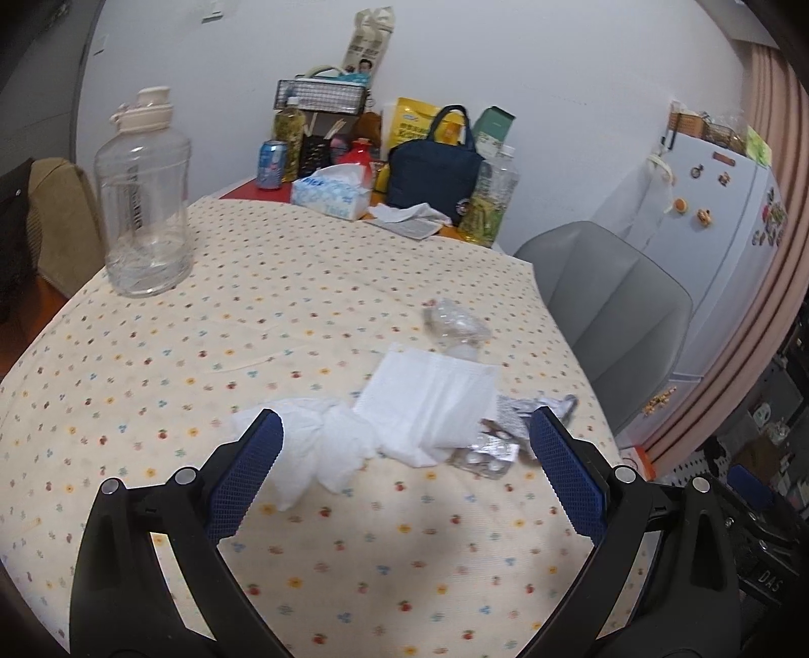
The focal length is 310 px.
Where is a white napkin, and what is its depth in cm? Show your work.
Location: (425, 403)
Edge pixels: (360, 396), (479, 421)
Apparent size = √((479 − 360)² + (421 − 396)²) = 122 px
Real size ≈ 8.8 cm
Distance from the camera = focal length × real size / apparent size = 310 × 8.8 / 122 = 22.4 cm
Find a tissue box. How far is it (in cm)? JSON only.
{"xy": [329, 193], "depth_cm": 52.5}
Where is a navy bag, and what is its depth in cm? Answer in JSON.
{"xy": [431, 172], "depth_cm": 63.8}
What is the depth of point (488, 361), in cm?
33.4
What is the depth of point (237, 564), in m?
0.120
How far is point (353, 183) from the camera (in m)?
0.546
